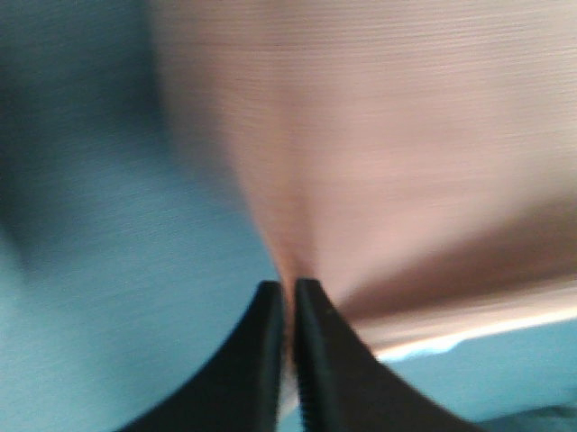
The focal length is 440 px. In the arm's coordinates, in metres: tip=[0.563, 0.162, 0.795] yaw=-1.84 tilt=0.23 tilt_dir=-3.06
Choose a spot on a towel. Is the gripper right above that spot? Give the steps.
Towel: pixel (379, 135)
Spot straight below the gripper: (273, 201)
Offset right in the picture ~ 0.036 m
Offset up in the picture ~ 0.027 m
Picture right, in the arm's axes = (cos(yaw), sin(yaw)) = (cos(-1.84), sin(-1.84)) = (-0.266, -0.964)
Picture up, in the arm's axes = (-sin(yaw), cos(yaw)) = (0.964, -0.266)
Move = offset right * picture right + offset up * picture up = 0.036 * (-0.266, -0.964) + 0.027 * (0.964, -0.266) = (0.016, -0.042) m
Goal = tip + move = (0.563, 0.162) + (0.016, -0.042) = (0.579, 0.120) m
Distance to move = sqrt(0.016**2 + (-0.042)**2) = 0.045 m
Lined up (within 0.02 m)? 0.045 >= 0.02, so no
